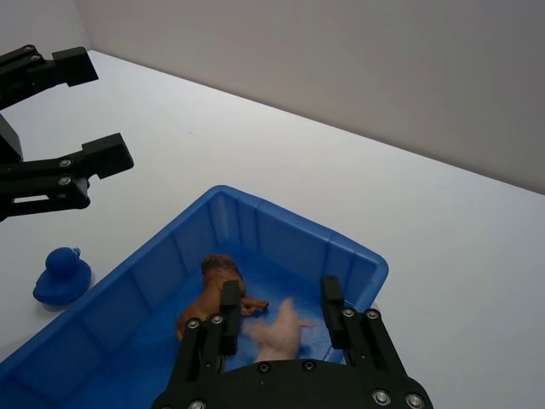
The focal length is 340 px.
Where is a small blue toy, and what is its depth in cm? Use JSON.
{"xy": [62, 274], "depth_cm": 30.6}
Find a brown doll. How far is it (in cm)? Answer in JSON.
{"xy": [214, 294], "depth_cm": 28.3}
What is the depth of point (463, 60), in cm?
37.8
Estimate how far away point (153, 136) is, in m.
0.52
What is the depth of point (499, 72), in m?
0.36
